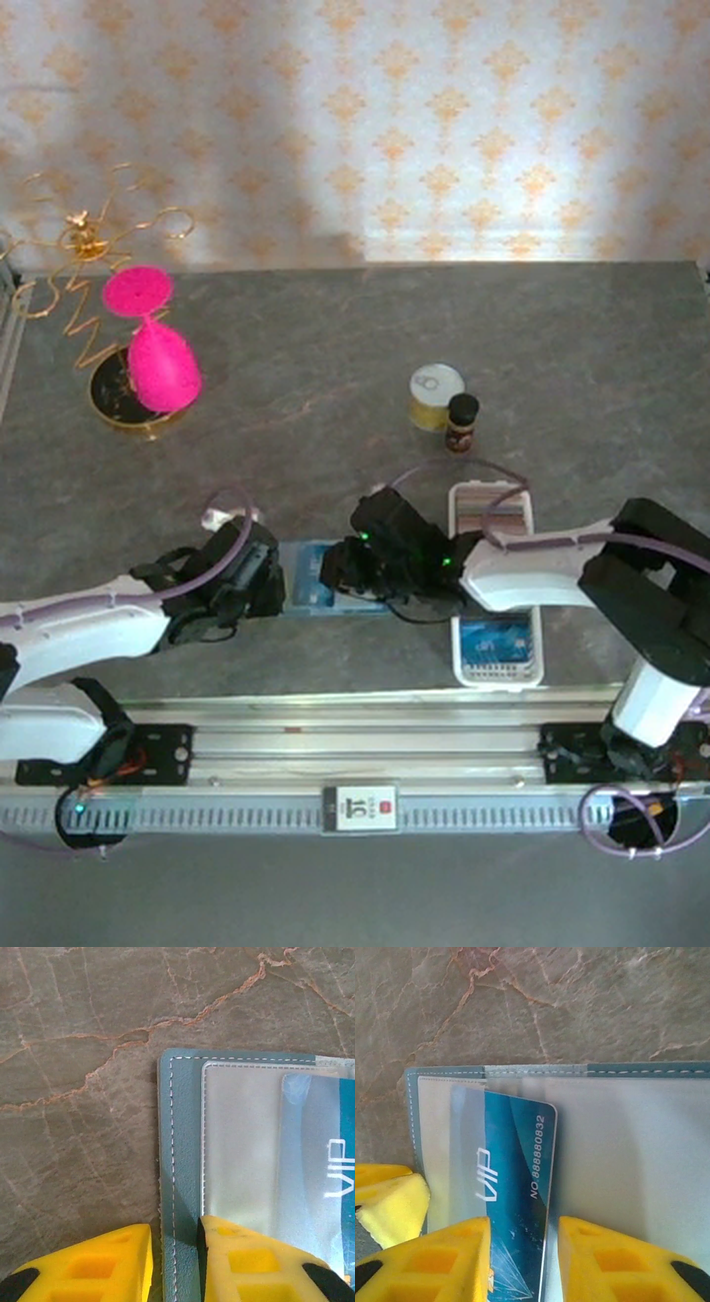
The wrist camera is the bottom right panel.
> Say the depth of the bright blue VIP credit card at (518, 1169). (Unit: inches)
approx. 4.0 inches
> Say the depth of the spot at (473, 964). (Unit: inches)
approx. 4.6 inches
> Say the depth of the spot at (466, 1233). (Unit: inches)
approx. 3.1 inches
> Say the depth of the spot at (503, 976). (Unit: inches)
approx. 4.2 inches
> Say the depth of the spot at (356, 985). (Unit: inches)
approx. 7.1 inches
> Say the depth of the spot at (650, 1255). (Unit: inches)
approx. 2.7 inches
